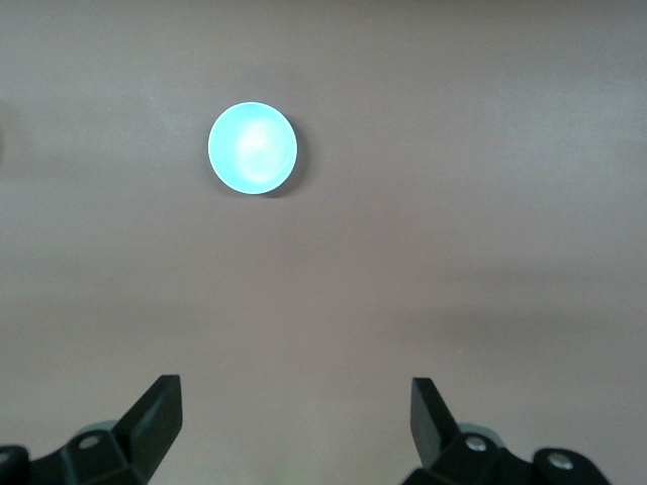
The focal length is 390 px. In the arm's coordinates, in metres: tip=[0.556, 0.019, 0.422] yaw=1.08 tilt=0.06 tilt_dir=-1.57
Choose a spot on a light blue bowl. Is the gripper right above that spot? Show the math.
Light blue bowl: pixel (253, 140)
Where the gripper would land: (331, 242)
Error right in the picture ≈ -0.109 m
Error up in the picture ≈ 0.148 m
Picture right, in the arm's axes = (cos(yaw), sin(yaw)) = (cos(1.08), sin(1.08)) = (0.471, 0.882)
Picture up, in the arm's axes = (-sin(yaw), cos(yaw)) = (-0.882, 0.471)
Move = error right × picture right + error up × picture up = -0.109 × (0.471, 0.882) + 0.148 × (-0.882, 0.471) = (-0.182, -0.026) m
Goal = tip + move = (0.556, 0.019) + (-0.182, -0.026) = (0.374, -0.007) m
Distance to move = √((-0.182)² + (-0.026)²) = 0.184 m
Lined up (within 0.02 m)? 0.184 ≥ 0.02, so no
